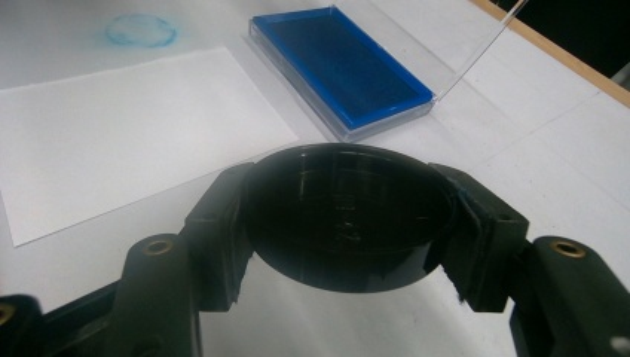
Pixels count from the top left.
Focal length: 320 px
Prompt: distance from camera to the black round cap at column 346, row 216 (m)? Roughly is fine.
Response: About 0.09 m.

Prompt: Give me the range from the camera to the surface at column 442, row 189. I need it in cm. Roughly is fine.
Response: About 8 cm.

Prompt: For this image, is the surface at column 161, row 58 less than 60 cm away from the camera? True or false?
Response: True.

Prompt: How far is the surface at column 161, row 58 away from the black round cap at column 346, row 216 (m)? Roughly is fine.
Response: About 0.21 m.

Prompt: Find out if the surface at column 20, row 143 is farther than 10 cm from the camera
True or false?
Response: True.

